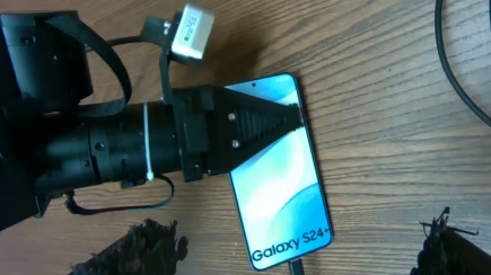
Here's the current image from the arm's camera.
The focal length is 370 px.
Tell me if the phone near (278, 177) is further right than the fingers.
No.
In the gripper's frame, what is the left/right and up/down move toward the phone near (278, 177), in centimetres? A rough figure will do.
Left 2cm, down 12cm.
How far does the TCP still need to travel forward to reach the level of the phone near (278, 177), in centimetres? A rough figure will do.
19cm.
